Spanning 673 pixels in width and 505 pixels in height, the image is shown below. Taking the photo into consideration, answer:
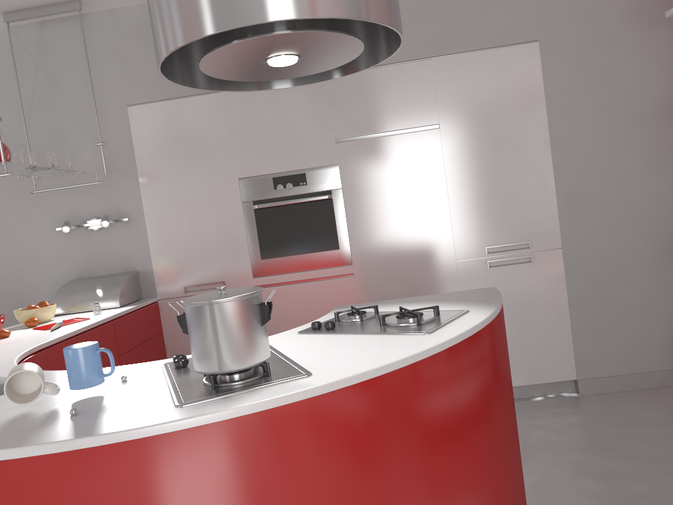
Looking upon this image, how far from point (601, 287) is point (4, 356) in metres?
2.98

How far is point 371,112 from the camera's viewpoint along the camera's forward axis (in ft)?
11.0

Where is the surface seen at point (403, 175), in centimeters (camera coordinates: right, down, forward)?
(38, -45, 336)

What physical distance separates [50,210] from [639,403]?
3.55m

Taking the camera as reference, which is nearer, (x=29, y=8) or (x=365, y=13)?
(x=365, y=13)

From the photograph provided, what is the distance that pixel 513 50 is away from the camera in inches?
129

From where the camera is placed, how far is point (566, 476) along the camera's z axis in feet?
8.09

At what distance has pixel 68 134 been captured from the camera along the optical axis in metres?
3.49

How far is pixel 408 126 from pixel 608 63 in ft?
3.76

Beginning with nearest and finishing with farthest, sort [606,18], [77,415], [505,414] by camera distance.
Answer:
[77,415] → [505,414] → [606,18]

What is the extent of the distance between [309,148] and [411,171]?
1.97 feet

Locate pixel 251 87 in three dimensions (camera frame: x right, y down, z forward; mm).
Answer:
(-269, -522, 1842)

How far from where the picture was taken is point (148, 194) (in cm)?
348

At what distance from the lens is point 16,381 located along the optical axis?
138 cm

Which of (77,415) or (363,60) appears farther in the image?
(363,60)

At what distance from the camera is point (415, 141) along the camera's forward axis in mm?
3344

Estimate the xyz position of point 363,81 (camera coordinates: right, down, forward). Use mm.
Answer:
(156, -981, 3339)

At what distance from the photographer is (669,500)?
7.16 feet

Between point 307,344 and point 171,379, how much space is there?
383 millimetres

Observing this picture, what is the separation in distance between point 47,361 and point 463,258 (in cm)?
220

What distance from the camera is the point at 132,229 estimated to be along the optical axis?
3.51m

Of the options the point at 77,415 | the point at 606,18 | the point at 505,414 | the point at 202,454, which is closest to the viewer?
the point at 202,454

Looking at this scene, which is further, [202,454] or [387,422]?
[387,422]
